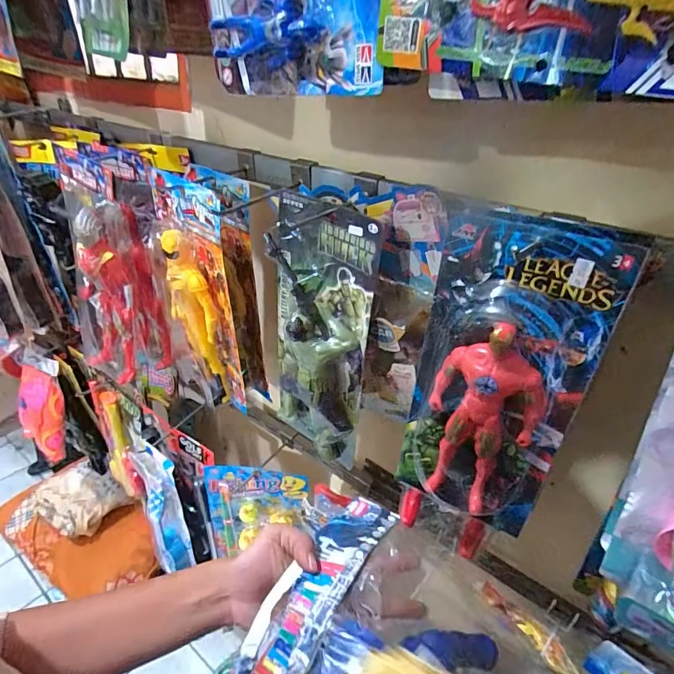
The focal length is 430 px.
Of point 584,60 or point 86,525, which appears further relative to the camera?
point 86,525

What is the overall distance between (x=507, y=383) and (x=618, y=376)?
18.7cm

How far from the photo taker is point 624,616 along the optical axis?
362 millimetres

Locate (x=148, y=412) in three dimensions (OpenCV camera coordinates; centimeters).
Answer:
(-39.0, 15.6, 87.8)

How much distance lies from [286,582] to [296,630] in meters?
0.034

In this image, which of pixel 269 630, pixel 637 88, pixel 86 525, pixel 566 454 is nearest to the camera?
pixel 637 88

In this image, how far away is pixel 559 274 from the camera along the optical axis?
34.8 centimetres

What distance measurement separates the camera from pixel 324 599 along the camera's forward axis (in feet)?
1.038

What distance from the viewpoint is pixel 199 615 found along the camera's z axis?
337mm

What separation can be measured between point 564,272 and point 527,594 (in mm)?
514

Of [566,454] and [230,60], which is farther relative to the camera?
[566,454]

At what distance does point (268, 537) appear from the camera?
1.149 ft

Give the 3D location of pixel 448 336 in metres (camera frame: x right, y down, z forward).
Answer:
(0.106, 0.000, 0.415)

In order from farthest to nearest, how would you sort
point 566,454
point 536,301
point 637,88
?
point 566,454
point 536,301
point 637,88

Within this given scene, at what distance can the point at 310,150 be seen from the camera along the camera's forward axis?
1.992 feet

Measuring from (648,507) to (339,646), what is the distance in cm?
27.5

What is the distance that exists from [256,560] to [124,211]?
0.597m

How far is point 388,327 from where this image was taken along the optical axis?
496mm

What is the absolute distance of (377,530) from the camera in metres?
0.372

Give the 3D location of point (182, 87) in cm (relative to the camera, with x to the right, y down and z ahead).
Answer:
(-26.1, -42.1, 74.3)

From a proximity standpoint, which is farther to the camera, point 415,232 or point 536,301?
point 415,232

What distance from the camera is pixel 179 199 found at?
1.866ft

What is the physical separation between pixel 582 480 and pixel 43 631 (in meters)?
0.587
